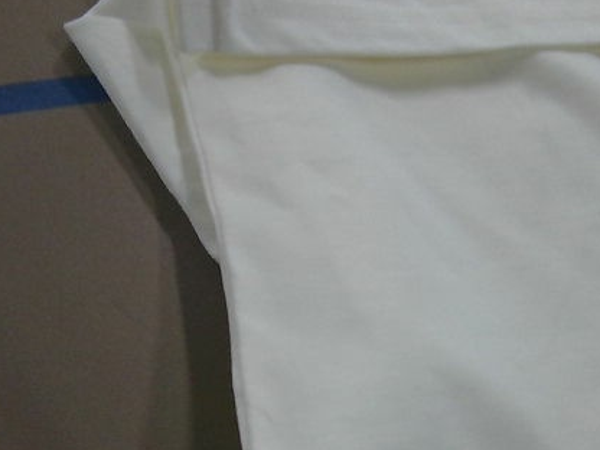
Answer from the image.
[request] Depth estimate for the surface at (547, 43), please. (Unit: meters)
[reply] 0.26 meters
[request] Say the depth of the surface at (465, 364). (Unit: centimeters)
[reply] 19 centimeters
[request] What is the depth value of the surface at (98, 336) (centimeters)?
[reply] 18 centimeters
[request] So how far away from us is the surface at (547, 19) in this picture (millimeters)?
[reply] 260 millimeters
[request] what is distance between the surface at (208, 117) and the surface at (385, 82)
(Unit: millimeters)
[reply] 62 millimeters
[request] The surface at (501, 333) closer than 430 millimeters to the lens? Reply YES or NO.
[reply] YES
